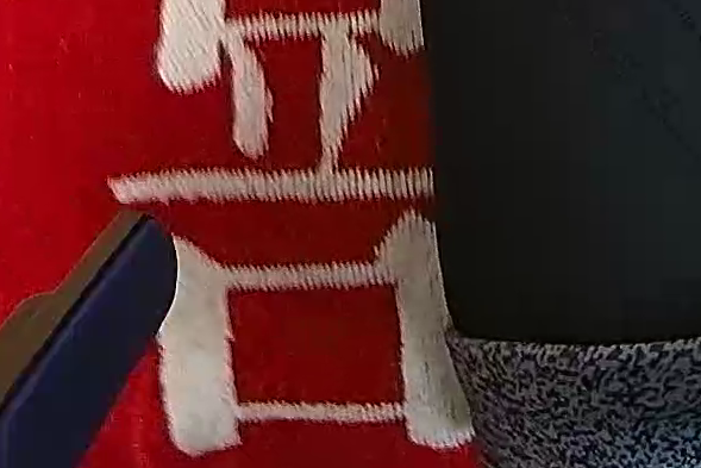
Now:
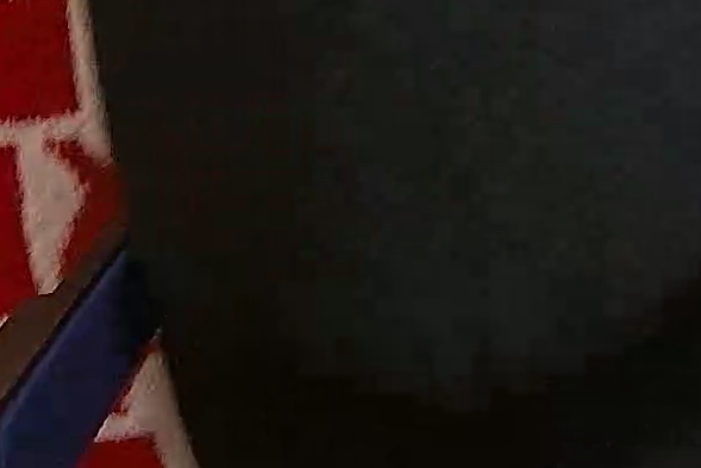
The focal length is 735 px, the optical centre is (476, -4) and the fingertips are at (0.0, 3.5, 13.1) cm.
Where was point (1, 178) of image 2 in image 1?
[306, 58]
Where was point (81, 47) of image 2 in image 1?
out of view
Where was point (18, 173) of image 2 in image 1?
[321, 56]
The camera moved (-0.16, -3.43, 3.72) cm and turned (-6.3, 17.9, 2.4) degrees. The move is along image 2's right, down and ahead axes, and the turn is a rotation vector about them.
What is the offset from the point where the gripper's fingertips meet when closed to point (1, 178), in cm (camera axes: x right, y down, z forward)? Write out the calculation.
Match in image 1: (306, 58)
Lens distortion: too large to triangulate
Depth by eye: about 11.4 cm
Right of the camera: about -8.9 cm
Down from the camera: about 3.4 cm
Offset = (right, down, depth) - fingertips = (-8.9, 3.4, 11.4) - (0.0, 3.5, 13.1) = (-8.9, -0.1, -1.7) cm
Between the fingers? no
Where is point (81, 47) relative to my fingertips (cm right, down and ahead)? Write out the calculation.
Match in image 1: out of view, so can't triangulate
Depth by eye: about 12.5 cm
Right of the camera: about -7.5 cm
Down from the camera: about 1.0 cm
Offset = (right, down, depth) - fingertips = (-7.5, 1.0, 12.5) - (0.0, 3.5, 13.1) = (-7.5, -2.5, -0.6) cm
Between the fingers? no
